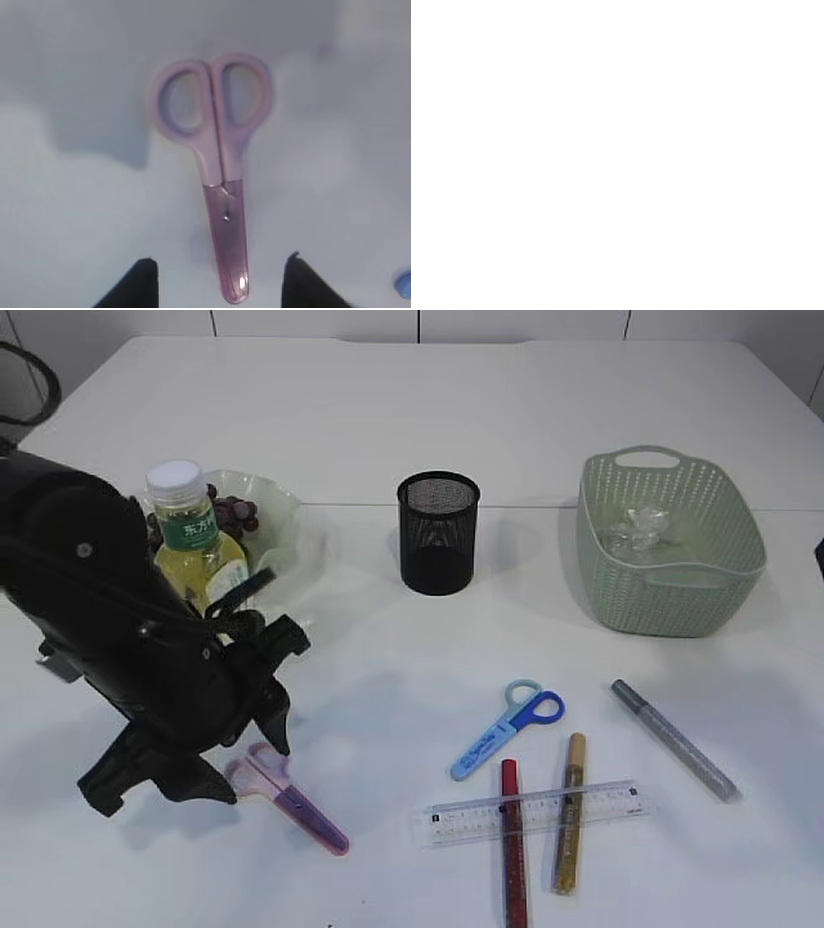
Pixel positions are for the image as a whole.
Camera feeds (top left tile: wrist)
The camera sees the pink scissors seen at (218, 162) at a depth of 17.8 centimeters.
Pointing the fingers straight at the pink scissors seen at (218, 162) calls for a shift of 0.1 centimeters left and 1.7 centimeters up.
